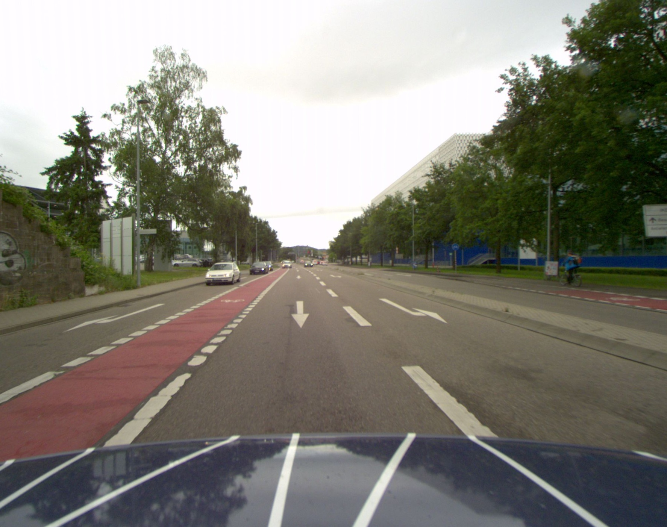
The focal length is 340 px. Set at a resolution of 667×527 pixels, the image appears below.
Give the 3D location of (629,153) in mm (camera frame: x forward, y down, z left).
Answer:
(18401, -5344, -14193)

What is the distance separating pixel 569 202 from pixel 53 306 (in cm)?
3148

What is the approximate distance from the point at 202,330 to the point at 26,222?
757cm

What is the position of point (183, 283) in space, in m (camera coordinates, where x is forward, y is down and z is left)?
(21.99, 1.32, 10.22)

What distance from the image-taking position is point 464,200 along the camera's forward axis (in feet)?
133

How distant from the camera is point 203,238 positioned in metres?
47.8

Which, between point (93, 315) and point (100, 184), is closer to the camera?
point (93, 315)

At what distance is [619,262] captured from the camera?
49.2 metres

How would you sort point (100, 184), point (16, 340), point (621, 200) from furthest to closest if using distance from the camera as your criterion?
point (100, 184) > point (621, 200) > point (16, 340)

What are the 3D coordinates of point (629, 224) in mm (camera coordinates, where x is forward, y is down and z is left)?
(24831, -2582, -19105)

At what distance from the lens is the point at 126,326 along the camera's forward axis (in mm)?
8451

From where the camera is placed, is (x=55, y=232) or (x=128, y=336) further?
(x=55, y=232)

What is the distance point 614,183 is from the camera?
16199mm

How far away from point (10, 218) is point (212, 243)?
144ft

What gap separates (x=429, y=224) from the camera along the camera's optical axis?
47248 millimetres

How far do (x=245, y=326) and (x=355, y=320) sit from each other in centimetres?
303

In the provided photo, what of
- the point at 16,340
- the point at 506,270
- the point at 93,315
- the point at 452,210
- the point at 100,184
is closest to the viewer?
the point at 16,340

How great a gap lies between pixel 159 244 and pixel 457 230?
35017mm

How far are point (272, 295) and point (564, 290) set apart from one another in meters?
15.2

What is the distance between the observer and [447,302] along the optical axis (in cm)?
1186

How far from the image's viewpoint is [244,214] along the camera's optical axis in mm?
34767

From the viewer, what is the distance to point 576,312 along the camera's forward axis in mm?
12104

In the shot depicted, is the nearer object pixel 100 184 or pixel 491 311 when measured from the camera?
pixel 491 311
